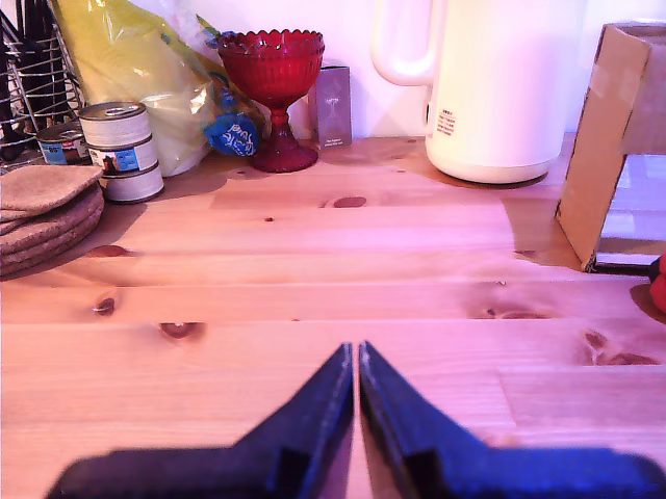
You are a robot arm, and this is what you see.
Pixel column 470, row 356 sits 30.6 centimeters from the camera.
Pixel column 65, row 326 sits 34.8 centimeters from the camera.
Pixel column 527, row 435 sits 25.7 centimeters from the camera.
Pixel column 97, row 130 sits 46.4 centimeters from the camera.
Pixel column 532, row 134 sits 49.6 centimeters from the camera.
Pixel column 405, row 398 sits 9.4 centimeters from the camera.
